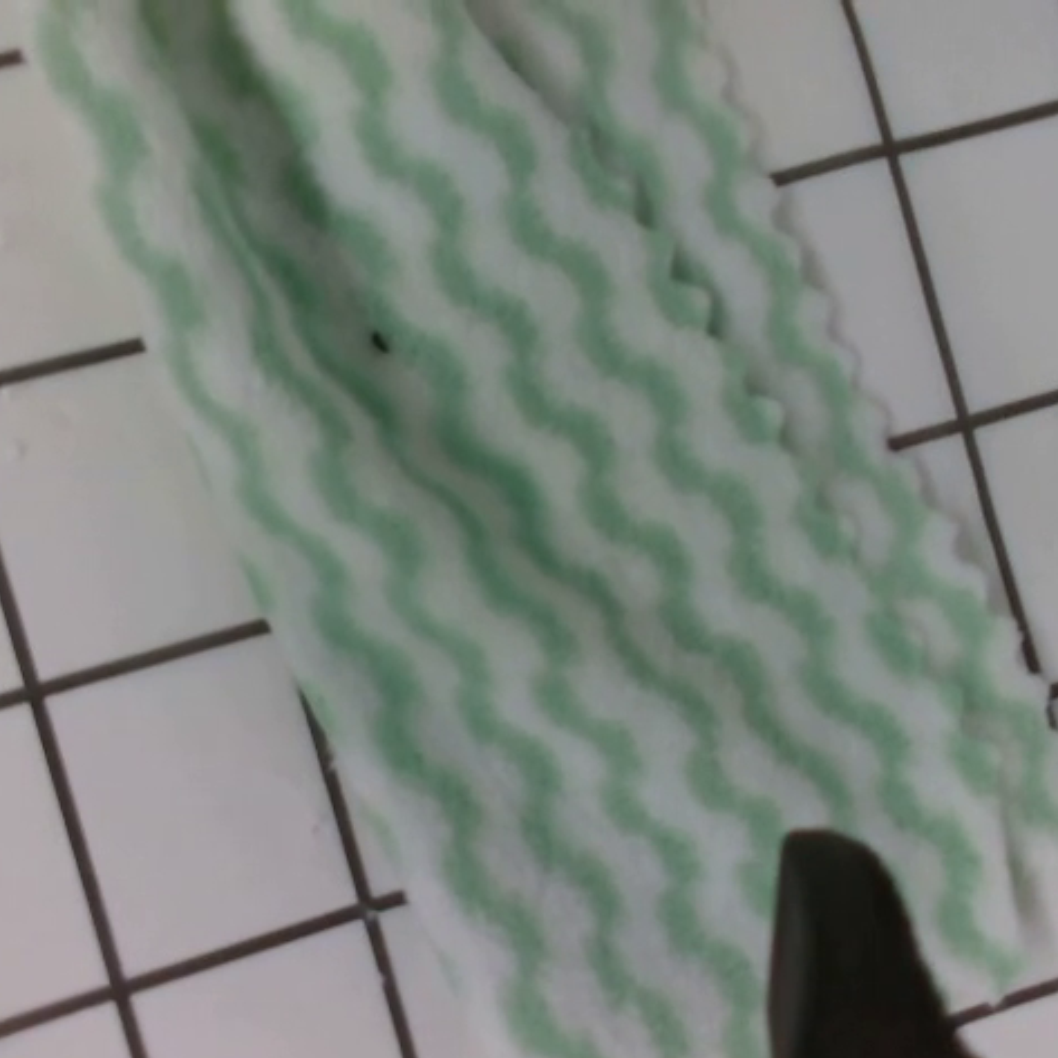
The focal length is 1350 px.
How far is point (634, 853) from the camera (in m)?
0.222
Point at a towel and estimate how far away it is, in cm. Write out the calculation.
Location: (549, 490)
Opposite edges: (273, 623), (833, 338)
Size in the image = sqrt((833 - 273)^2 + (623 - 338)^2) = 628 px
Actual size ≈ 10.5 cm
Distance = focal length * actual size / size in the image = 1350 * 10.5 / 628 = 22.6 cm
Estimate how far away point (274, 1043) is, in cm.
21.4
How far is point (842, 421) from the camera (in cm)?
23.0
